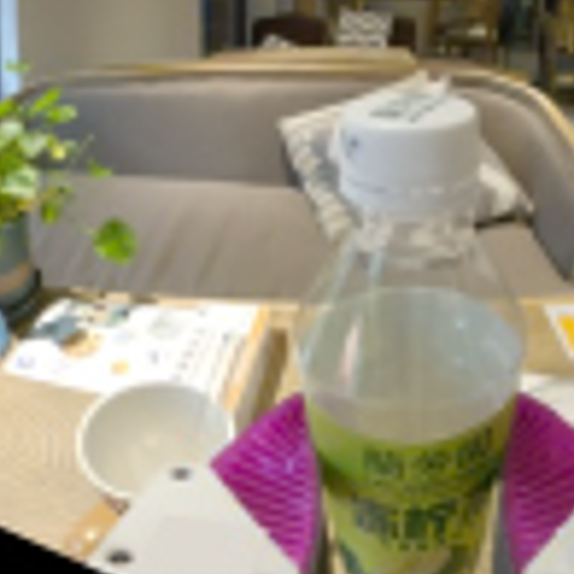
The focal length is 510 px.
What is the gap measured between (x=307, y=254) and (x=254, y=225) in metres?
0.173

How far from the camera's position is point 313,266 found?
3.604ft

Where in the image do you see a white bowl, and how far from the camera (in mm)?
[155,436], 278 mm

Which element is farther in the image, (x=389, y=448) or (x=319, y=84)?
(x=319, y=84)

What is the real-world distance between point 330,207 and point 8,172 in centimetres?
83.8

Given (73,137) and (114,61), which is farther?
(114,61)

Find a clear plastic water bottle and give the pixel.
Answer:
(412,360)

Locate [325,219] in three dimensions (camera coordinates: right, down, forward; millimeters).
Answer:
(88, -157, 1197)

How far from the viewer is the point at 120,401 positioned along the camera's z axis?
0.277 m

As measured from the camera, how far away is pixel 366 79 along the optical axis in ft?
4.344

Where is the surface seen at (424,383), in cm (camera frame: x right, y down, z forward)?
(2.5, 1.9, 9.2)

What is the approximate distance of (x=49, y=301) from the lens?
23.38 inches

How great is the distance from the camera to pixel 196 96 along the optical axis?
4.615 ft

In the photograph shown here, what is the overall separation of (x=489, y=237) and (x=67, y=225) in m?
1.058

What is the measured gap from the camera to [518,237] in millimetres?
1084

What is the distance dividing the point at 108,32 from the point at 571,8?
5254mm

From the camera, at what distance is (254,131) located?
140.4 centimetres

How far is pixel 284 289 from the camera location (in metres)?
1.042

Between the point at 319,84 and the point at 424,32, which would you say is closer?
the point at 319,84
